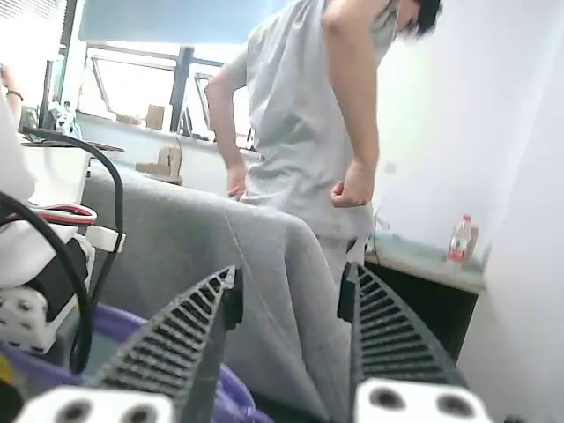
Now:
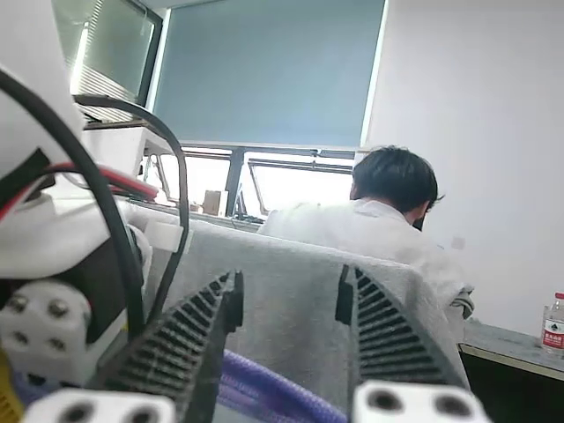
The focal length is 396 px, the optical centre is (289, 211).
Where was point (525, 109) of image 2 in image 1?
[467, 41]
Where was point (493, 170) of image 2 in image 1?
[430, 100]
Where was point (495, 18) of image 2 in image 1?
out of view
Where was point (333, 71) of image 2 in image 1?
out of view
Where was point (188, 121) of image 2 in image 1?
[126, 23]
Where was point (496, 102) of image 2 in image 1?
[442, 31]
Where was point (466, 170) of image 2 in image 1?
[406, 99]
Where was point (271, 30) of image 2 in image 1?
out of view
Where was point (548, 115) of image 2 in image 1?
[487, 48]
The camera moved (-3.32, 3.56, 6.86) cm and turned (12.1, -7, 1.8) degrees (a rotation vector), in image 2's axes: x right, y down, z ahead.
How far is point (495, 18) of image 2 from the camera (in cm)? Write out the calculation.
Same point in image 1: out of view, so can't triangulate
Estimated depth ≈ 201.3 cm
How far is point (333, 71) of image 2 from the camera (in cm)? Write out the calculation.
Same point in image 1: out of view, so can't triangulate
Estimated depth ≈ 242.1 cm
